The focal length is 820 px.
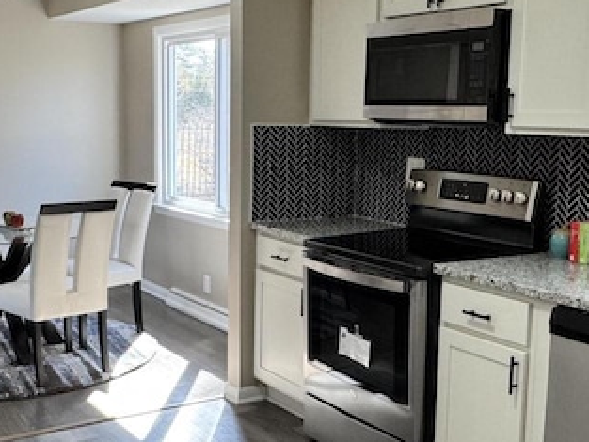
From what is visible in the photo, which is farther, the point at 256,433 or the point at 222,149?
the point at 222,149

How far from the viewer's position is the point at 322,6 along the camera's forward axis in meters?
4.03

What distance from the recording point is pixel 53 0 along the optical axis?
259 inches

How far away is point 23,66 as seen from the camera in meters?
6.62

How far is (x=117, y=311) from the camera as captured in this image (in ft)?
20.1

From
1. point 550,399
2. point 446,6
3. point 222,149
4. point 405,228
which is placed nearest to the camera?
point 550,399

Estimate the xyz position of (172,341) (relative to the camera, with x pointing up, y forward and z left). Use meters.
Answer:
(-0.78, 5.31, 0.79)

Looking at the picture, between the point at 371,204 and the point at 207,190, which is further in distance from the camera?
the point at 207,190

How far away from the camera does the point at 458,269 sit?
116 inches

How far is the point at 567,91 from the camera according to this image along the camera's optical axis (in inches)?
112

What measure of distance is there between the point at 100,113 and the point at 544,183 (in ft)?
15.2

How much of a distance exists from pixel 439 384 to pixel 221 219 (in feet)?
9.58

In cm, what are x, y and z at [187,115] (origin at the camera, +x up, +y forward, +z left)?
(79, 628, 81)

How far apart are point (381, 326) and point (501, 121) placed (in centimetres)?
92

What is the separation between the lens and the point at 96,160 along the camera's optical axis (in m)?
7.07

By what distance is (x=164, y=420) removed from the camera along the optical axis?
395 cm

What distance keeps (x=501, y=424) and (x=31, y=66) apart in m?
5.13

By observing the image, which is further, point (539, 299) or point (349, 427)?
point (349, 427)

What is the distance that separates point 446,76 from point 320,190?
125 centimetres

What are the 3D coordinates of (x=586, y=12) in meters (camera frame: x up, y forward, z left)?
(0.70, 2.77, -0.98)

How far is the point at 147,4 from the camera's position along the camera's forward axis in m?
5.66

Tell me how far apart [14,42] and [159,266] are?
2080 mm

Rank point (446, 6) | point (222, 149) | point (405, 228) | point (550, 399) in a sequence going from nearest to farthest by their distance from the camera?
point (550, 399) < point (446, 6) < point (405, 228) < point (222, 149)
